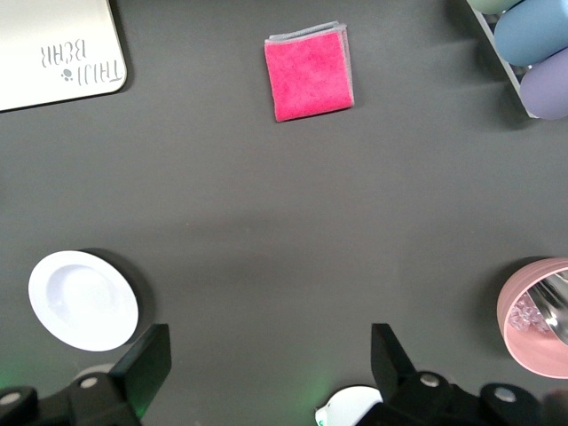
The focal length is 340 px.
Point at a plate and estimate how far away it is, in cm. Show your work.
Location: (82, 299)
Opposite edges: (42, 260), (124, 342)
Span in pixels = √((124 - 42)² + (342 - 260)²) = 116 px
Physical span ≈ 22.0 cm
Depth = focal length · physical span / span in pixels = 340 · 22.0 / 116 = 64.5 cm
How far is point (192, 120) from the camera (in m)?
0.559
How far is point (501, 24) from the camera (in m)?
0.426
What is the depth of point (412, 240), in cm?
57.8
